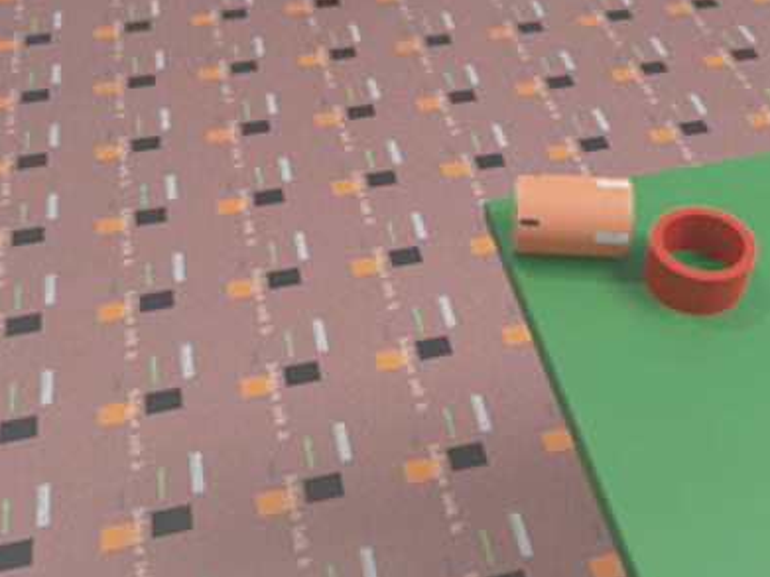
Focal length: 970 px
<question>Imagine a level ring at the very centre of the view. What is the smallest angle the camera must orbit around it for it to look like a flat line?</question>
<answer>47°.</answer>
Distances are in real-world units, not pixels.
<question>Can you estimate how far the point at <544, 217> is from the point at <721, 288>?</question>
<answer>17.1 centimetres.</answer>
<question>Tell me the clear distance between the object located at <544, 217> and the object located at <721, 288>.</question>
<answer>1.7 centimetres.</answer>
